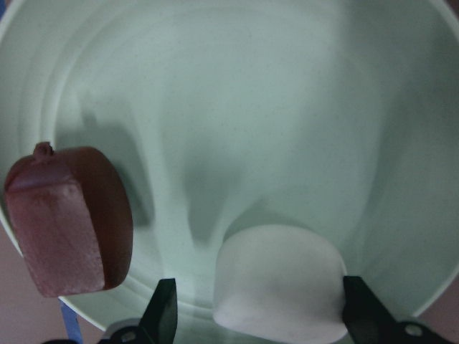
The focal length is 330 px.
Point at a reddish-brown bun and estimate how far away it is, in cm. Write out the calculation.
Position in the image: (68, 218)
Edge pixels: (48, 143), (93, 292)
Apparent span = sqrt((93 - 48)^2 + (292 - 143)^2) = 156 px
Real span: about 6.2 cm
Depth = focal length * real span / apparent span = 330 * 6.2 / 156 = 13.1 cm
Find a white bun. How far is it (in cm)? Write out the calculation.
Position in the image: (276, 282)
Edge pixels: (214, 284), (342, 284)
Apparent span = 342 - 214 = 128 px
Real span: about 5.5 cm
Depth = focal length * real span / apparent span = 330 * 5.5 / 128 = 14.2 cm
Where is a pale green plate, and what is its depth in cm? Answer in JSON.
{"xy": [251, 107], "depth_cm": 13.6}
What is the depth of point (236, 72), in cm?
13.1
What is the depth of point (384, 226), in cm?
14.4
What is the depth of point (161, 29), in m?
0.127
